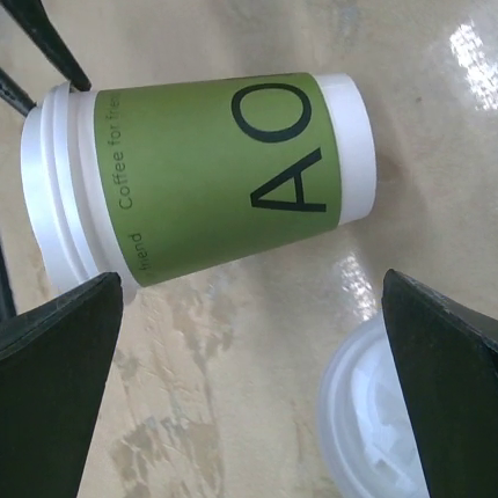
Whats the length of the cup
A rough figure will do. Around 12 cm
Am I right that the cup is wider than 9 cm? Nope
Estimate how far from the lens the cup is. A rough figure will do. Around 15 cm
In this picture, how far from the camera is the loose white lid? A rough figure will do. Around 21 cm
